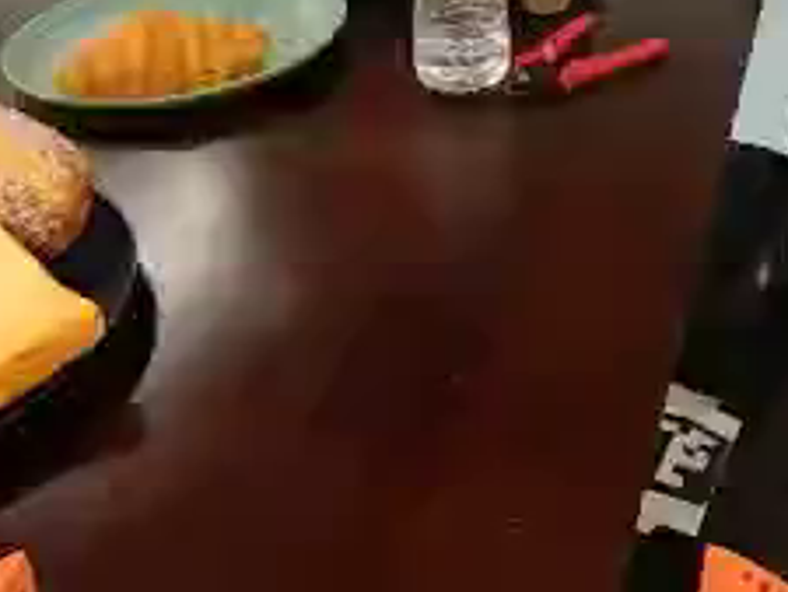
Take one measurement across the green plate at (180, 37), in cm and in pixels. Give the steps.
Actual size: about 25.3 cm
Edges: (1, 67), (346, 10)
Apparent size = sqrt((346 - 1)^2 + (67 - 10)^2) = 350 px
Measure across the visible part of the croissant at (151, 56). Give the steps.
Actual size: about 12.7 cm
Edges: (71, 56), (264, 56)
Apparent size = 264 - 71 = 193 px
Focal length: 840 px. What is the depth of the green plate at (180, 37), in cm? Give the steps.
Depth = focal length * actual size / apparent size = 840 * 25.3 / 350 = 60.7 cm
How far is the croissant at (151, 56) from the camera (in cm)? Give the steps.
Depth = focal length * actual size / apparent size = 840 * 12.7 / 193 = 55.3 cm
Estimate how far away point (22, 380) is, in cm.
34.3
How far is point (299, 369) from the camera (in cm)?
36.4
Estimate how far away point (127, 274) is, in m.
0.401
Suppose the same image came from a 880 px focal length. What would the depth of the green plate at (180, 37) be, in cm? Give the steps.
Depth = focal length * actual size / apparent size = 880 * 25.3 / 350 = 63.6 cm
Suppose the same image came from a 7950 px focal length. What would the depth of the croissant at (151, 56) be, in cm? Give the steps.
Depth = focal length * actual size / apparent size = 7950 * 12.7 / 193 = 523.1 cm
